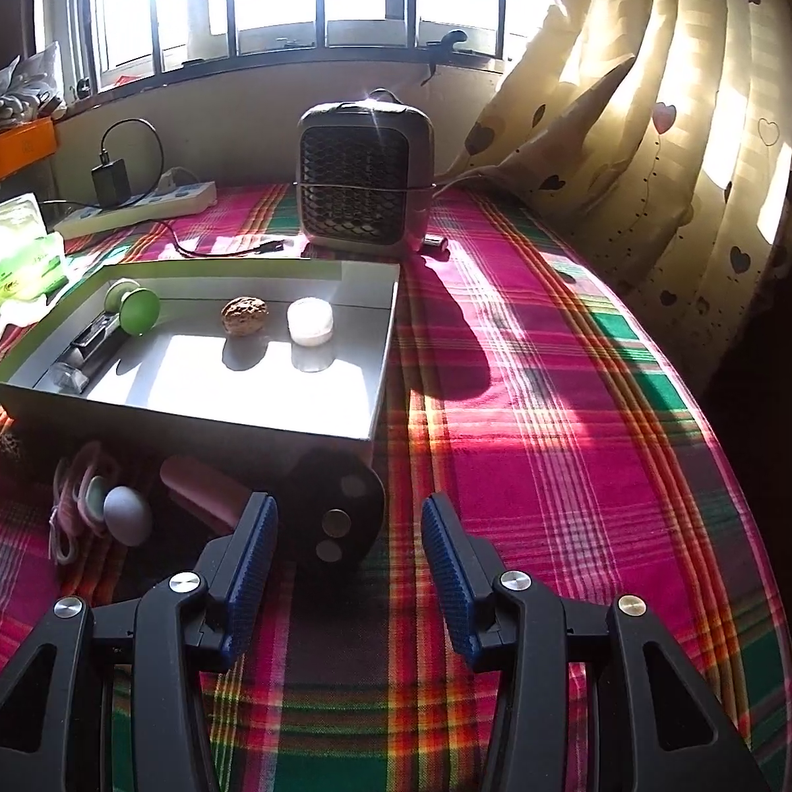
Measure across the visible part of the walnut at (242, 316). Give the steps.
True size: about 2.8 cm
Endpoints: (221, 316), (266, 316)
Size in pixels = 266 - 221 = 45 px
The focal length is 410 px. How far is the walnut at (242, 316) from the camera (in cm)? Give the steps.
Depth = focal length * true size / size in pixels = 410 * 2.8 / 45 = 25.5 cm
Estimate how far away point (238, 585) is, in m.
0.08
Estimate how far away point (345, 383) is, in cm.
22.0
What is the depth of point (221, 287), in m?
0.28
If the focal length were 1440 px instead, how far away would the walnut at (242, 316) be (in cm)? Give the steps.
Depth = focal length * true size / size in pixels = 1440 * 2.8 / 45 = 89.6 cm
